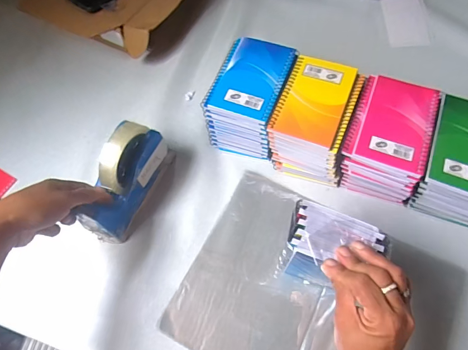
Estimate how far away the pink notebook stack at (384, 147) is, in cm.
46.8
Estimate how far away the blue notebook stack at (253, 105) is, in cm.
50.4
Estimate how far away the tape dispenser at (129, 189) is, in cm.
45.7
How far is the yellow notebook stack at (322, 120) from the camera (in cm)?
48.0
